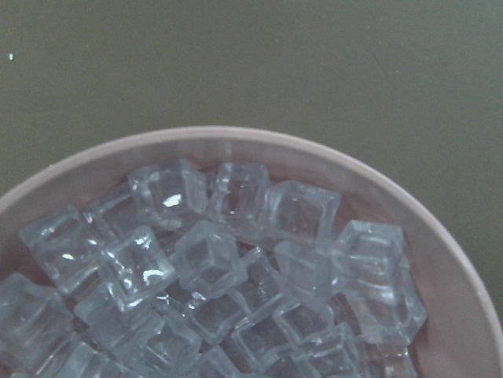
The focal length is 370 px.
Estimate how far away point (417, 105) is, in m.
0.219
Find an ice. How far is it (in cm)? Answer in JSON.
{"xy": [64, 243], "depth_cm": 13.3}
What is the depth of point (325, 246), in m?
0.138
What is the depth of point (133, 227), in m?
0.139
